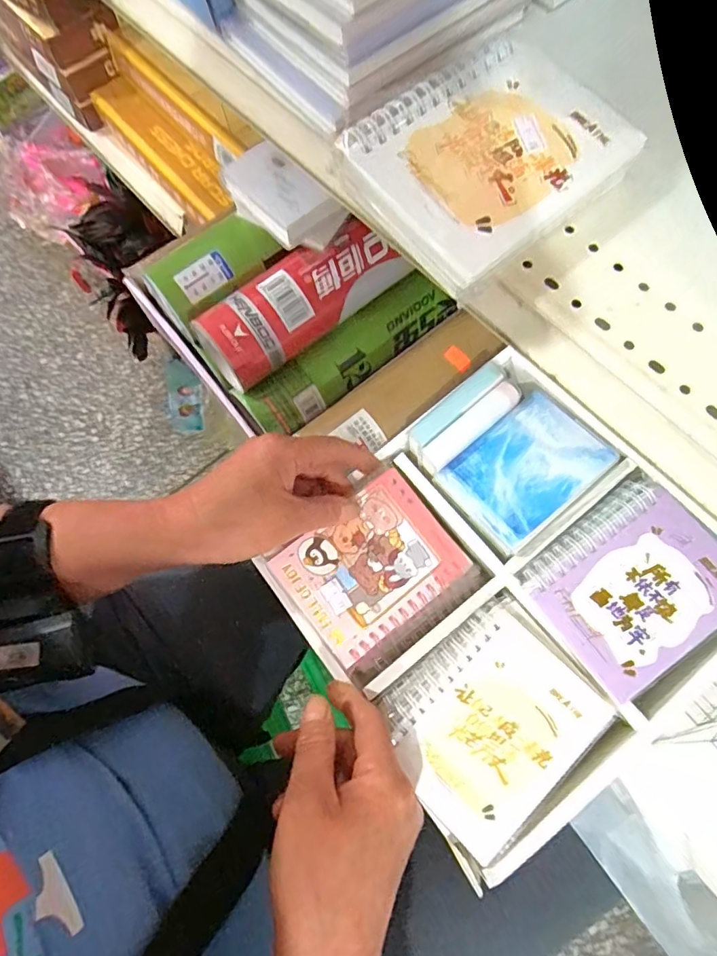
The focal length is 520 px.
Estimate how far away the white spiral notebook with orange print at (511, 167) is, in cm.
24.3
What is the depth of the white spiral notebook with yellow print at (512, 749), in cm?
30.9
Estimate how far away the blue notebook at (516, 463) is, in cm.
36.4
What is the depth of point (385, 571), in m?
0.343
